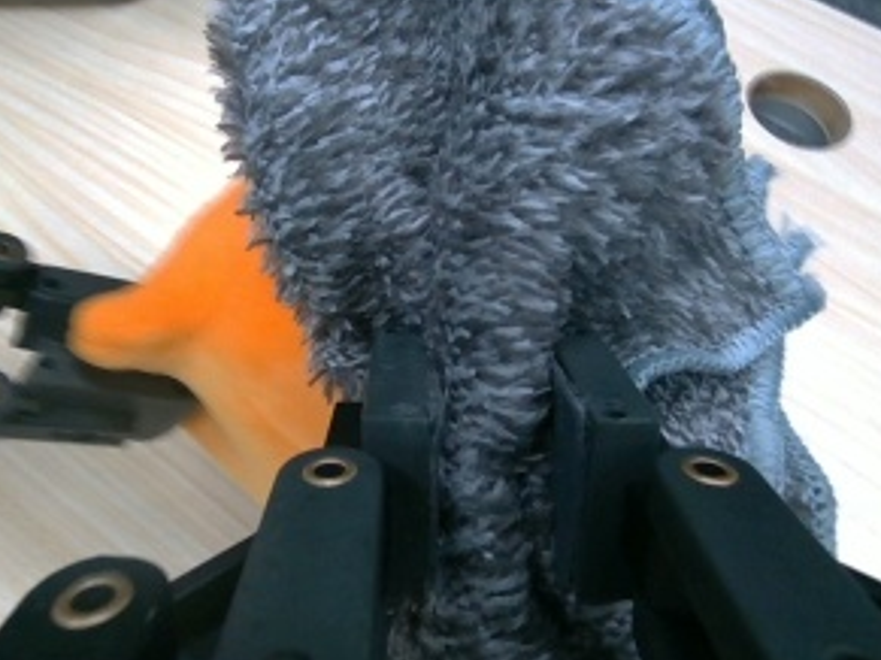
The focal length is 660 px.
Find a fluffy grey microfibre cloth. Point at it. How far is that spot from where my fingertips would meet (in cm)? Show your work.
Where the fingertips would meet: at (474, 362), depth ≈ 11.2 cm
Fluffy grey microfibre cloth: at (494, 155), depth ≈ 8.5 cm
Forward = object depth - fingertip depth = 8.5 - 11.2 = -2.7 cm
Right of the fingertips ≈ 0.0 cm
Down from the fingertips ≈ -2.8 cm
Distance = sqrt(forward^2 + right^2 + down^2) = sqrt((-2.7)^2 + 0.0^2 + (-2.8)^2) = 3.9 cm
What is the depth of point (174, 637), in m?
0.060
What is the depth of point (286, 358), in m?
0.101
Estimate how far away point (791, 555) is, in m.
0.057
